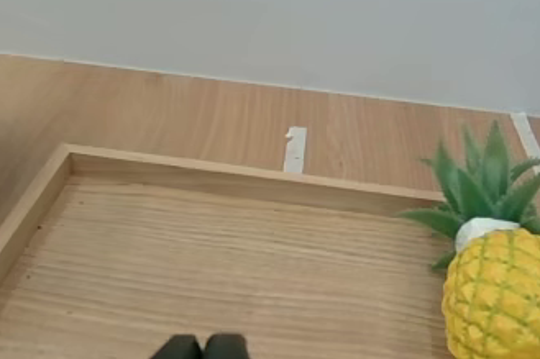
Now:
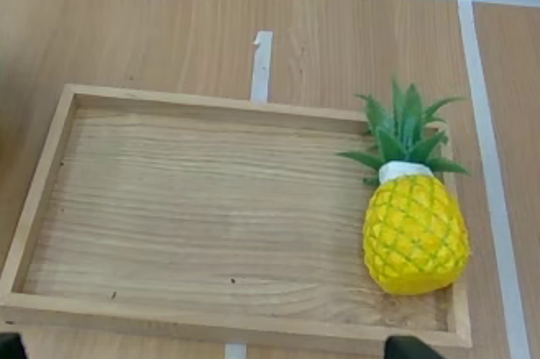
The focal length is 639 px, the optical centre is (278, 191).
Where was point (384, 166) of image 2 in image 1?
[465, 225]
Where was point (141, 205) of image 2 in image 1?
[136, 278]
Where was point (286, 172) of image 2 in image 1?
[328, 254]
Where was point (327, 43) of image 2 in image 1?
[370, 141]
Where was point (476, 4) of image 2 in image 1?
[532, 118]
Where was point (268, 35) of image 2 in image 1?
[302, 130]
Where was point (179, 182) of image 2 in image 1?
[189, 256]
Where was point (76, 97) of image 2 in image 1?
[71, 157]
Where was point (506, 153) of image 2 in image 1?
out of view
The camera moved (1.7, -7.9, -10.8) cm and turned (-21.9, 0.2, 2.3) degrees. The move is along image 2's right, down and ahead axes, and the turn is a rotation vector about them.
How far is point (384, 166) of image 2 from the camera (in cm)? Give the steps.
In image 1: (465, 225)
Lens distortion: small
Without the rotation = (465, 225) rotated by (21.9, -0.2, -2.3) degrees = (469, -35)
Shift in y = -35 - 166 = -201 px
Pixels from centre = -35 - 191 = -226 px
Depth = (focal length * move down - pixels from centre * move ahead) / shift = (639 * (-7.9) - (-226) * (-10.8)) / (-201) = (-5048.1 - 2440.8) / (-201) = -7488.9 / (-201) = 37.3 cm
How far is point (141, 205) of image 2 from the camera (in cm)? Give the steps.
In image 1: (136, 278)
Lens distortion: small
Without the rotation = (136, 278) rotated by (21.9, -0.2, -2.3) degrees = (129, 36)
Shift in y = 36 - 205 = -169 px
Pixels from centre = 36 - 191 = -155 px
Depth = (focal length * move down - pixels from centre * move ahead) / shift = (639 * (-7.9) - (-155) * (-10.8)) / (-169) = (-5048.1 - 1674) / (-169) = -6722.1 / (-169) = 39.8 cm
